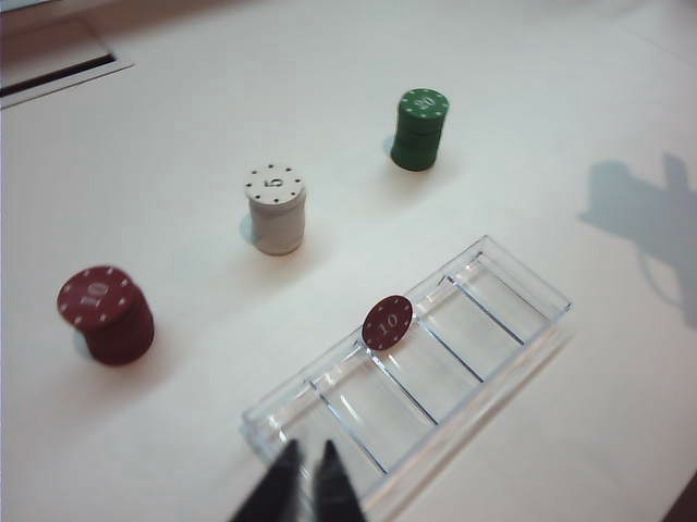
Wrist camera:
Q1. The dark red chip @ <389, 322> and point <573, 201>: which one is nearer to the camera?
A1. dark red chip @ <389, 322>

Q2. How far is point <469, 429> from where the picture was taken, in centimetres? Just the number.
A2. 29.5

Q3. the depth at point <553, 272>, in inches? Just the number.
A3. 14.5

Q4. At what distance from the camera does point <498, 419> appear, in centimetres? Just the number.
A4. 29.9

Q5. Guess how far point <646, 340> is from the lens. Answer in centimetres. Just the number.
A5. 33.8

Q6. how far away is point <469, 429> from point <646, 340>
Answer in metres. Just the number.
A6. 0.144

